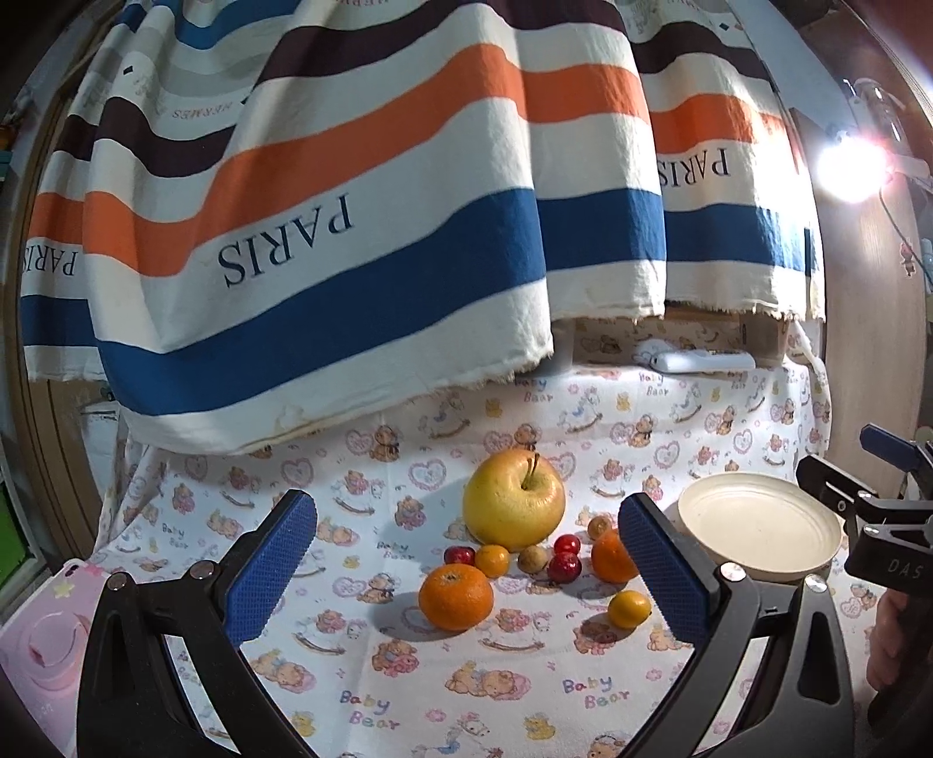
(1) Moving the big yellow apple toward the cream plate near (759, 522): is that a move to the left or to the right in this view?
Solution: right
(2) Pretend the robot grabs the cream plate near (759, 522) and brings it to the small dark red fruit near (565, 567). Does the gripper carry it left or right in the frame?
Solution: left
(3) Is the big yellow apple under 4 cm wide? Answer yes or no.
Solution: no
